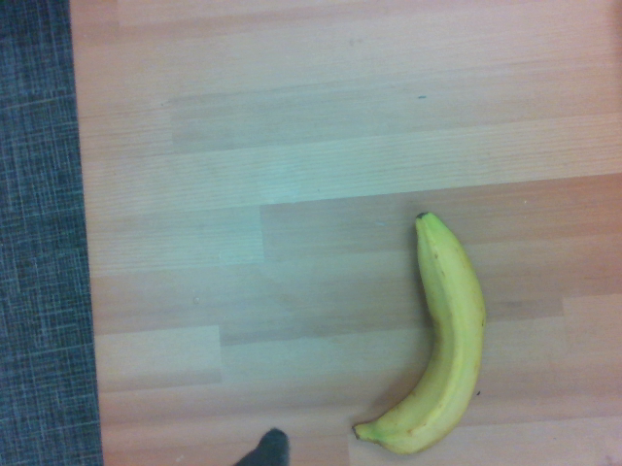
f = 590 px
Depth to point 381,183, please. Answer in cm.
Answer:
41.8 centimeters
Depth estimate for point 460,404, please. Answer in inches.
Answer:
14.9 inches
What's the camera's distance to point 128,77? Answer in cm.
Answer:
43.0 centimeters
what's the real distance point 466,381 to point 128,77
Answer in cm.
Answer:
31.6 centimeters
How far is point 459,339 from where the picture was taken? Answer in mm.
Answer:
382 millimeters
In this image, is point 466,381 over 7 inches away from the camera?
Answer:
yes
